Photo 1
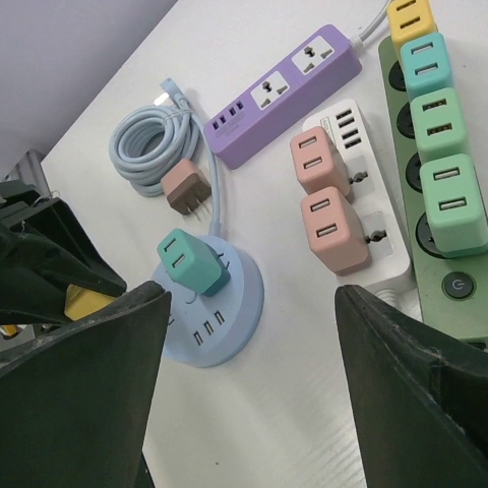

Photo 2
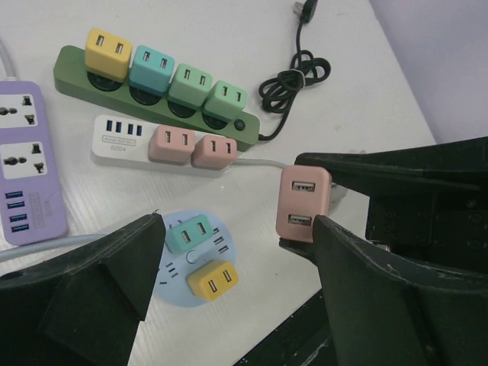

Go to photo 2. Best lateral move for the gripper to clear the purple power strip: right.
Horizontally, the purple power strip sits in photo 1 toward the right.
